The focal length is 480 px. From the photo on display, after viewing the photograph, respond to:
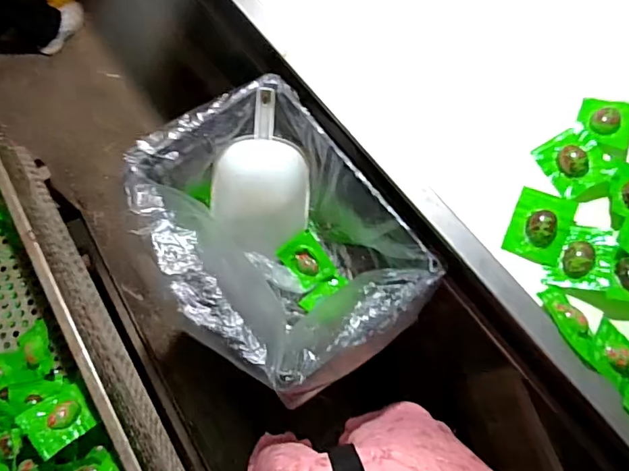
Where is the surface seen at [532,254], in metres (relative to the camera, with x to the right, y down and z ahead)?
(0.310, 0.027, 0.714)

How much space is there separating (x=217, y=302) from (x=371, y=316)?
225mm

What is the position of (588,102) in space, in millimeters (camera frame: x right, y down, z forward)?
(437, -213, 807)

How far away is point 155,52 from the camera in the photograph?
5.302 feet

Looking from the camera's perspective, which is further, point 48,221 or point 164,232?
point 48,221

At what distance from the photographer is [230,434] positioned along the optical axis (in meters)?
1.19

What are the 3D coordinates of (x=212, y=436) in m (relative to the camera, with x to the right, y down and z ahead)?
(-0.257, 0.503, 1.187)

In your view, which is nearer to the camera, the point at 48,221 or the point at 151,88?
the point at 48,221

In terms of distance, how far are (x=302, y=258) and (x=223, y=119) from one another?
29.5 cm

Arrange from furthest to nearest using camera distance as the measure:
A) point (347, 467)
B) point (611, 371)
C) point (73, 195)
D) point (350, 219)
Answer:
point (73, 195) → point (350, 219) → point (611, 371) → point (347, 467)

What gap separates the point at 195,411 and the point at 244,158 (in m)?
0.70

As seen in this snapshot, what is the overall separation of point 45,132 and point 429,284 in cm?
137.4

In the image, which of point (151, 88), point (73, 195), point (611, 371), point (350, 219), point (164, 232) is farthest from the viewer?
point (151, 88)

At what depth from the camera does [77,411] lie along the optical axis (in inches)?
27.74

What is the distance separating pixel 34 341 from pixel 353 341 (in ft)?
1.79

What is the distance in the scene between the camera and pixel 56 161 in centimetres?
148.1

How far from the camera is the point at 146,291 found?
4.540 feet

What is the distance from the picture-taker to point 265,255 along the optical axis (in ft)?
2.95

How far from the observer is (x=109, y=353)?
32.31 inches

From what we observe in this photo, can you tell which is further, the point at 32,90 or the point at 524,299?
the point at 32,90

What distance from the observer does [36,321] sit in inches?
32.06

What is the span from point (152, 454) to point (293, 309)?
0.34 metres

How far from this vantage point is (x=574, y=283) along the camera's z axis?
0.70 meters
